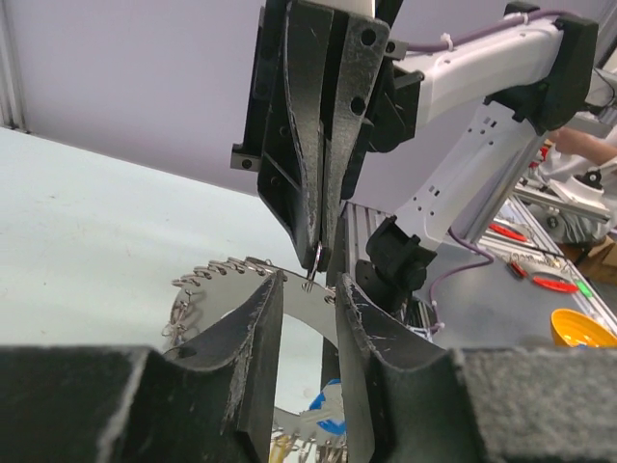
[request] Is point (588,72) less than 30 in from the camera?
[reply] Yep
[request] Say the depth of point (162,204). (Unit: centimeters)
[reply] Close to 67.2 cm.
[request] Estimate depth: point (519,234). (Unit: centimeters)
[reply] 96.9 cm or so.
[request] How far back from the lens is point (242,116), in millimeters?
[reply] About 762 mm.
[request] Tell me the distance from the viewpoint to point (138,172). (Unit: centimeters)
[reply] The camera is 73.2 cm from point (138,172).
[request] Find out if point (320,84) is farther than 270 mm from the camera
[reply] Nope
